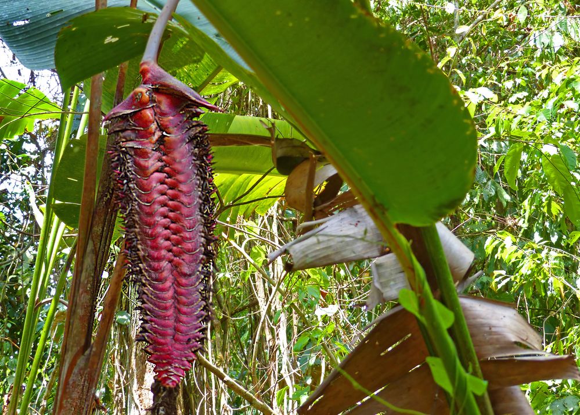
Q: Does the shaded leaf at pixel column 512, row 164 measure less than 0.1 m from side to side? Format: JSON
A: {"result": true}
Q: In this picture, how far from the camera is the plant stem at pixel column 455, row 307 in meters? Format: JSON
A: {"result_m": 1.26}
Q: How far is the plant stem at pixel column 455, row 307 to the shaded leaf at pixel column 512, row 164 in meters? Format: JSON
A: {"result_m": 1.73}
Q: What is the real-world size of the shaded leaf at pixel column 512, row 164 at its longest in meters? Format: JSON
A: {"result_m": 0.16}
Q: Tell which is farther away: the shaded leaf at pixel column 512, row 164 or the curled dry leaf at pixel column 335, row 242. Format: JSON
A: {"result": "shaded leaf"}
